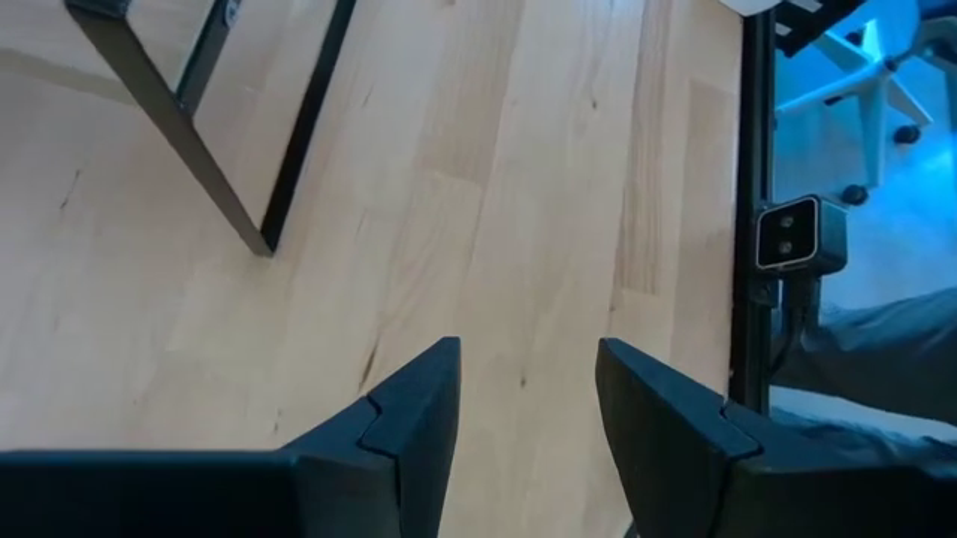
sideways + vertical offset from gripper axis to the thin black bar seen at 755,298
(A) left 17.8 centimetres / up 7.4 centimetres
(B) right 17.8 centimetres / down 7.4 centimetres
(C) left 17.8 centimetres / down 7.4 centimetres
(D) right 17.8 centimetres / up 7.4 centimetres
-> B
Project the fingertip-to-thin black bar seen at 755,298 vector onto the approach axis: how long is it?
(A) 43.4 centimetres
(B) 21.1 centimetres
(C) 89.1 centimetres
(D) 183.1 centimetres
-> B
